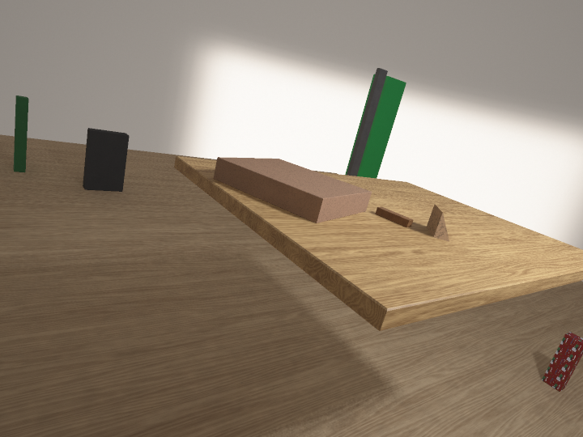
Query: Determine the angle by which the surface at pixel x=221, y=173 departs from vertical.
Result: 0 degrees
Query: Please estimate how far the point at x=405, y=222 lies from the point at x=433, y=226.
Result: 5.8 cm
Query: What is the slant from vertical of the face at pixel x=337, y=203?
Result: 0 degrees
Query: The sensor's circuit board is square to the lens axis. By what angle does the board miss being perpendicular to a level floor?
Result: 17 degrees
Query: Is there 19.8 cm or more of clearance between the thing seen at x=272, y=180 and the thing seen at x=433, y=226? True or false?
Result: false
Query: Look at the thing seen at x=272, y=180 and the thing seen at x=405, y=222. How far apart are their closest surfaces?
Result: 2.1 cm
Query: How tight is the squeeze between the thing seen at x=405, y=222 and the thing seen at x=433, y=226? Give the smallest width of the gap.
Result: 4.0 cm
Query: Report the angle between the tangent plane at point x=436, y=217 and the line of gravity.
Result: 1 degree
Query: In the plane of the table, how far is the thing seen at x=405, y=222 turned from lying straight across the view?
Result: 44 degrees
